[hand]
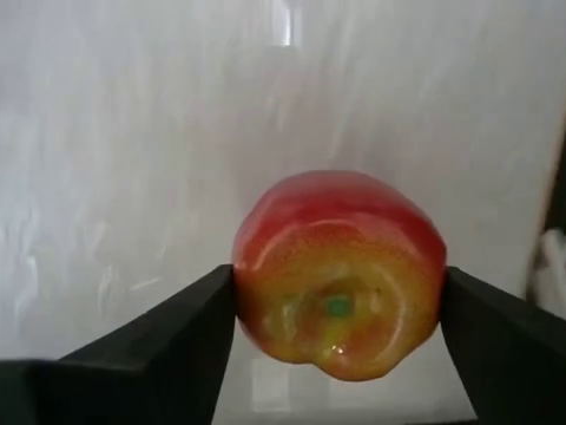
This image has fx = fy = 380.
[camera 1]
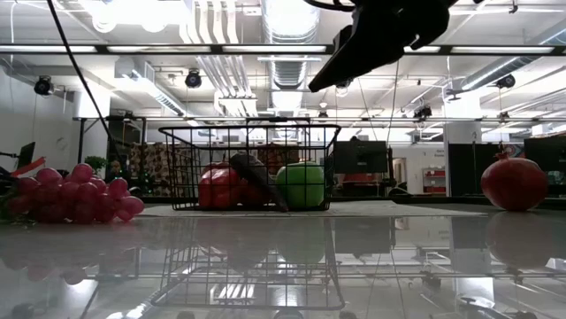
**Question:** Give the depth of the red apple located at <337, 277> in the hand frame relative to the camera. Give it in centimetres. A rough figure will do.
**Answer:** 9cm

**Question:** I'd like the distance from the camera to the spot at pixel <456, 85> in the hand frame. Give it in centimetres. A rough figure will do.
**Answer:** 14cm

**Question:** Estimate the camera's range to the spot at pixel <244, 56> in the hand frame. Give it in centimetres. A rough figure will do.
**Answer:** 13cm

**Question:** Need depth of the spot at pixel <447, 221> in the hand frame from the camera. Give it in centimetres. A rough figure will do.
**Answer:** 16cm

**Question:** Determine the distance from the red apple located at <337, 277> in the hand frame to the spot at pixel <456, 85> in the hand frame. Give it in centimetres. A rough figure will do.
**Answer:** 10cm

